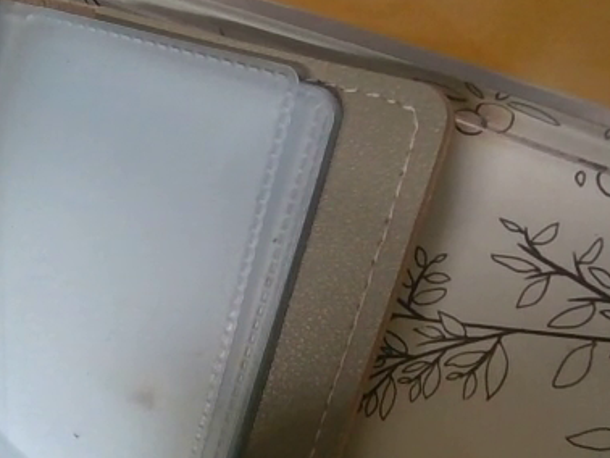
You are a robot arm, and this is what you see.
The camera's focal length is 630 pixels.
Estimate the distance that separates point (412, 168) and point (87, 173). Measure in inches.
1.9
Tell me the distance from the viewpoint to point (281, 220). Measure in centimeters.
8.6
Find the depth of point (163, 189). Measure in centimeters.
9.1
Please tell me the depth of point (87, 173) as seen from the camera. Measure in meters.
0.095
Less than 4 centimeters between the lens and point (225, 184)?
no
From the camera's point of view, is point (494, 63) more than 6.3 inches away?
no
